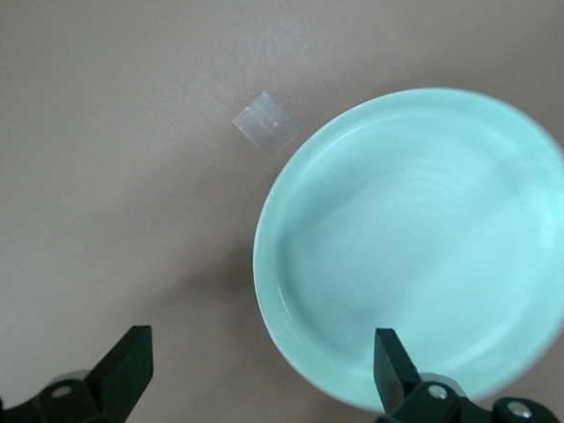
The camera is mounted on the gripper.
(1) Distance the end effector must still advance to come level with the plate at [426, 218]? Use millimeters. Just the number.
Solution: 55
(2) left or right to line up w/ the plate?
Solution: right
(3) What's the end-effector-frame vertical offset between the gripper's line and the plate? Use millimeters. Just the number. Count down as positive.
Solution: -44
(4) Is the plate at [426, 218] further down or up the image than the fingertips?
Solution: up
